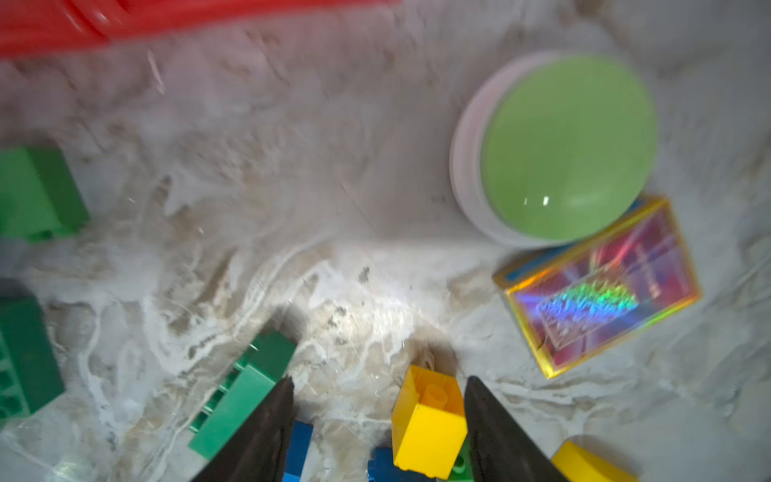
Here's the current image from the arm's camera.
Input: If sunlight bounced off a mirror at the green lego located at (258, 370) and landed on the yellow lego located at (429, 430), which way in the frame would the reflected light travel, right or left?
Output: right
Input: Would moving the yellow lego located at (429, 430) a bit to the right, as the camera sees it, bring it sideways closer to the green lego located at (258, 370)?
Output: no
